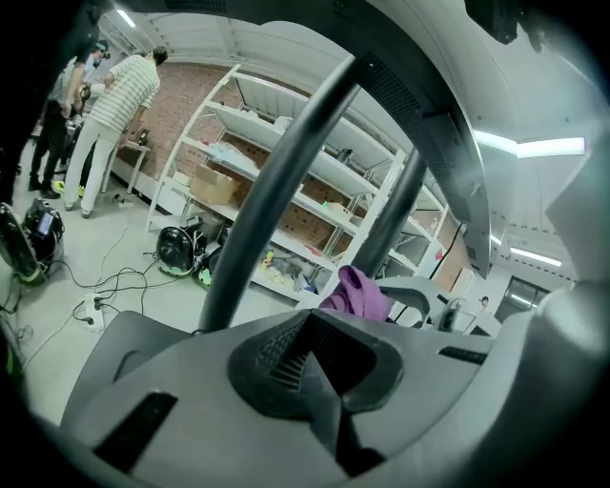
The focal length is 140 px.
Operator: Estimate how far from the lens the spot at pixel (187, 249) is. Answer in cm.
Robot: 82.8 cm.
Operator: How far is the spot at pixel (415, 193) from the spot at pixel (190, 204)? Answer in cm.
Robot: 230.8 cm.
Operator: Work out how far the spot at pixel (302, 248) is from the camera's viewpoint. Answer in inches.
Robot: 50.9 in.
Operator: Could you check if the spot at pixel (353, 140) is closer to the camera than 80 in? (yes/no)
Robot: Yes.
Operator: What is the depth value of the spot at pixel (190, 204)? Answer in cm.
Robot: 161.3 cm.
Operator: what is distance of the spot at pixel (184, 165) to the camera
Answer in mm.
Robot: 1526 mm.
